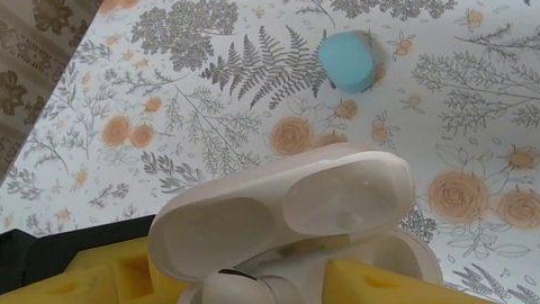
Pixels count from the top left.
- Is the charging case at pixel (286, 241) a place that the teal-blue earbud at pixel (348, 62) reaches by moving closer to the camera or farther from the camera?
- closer
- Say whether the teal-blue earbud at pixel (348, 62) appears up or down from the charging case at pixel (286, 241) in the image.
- up
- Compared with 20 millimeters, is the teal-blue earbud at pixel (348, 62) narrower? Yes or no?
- no
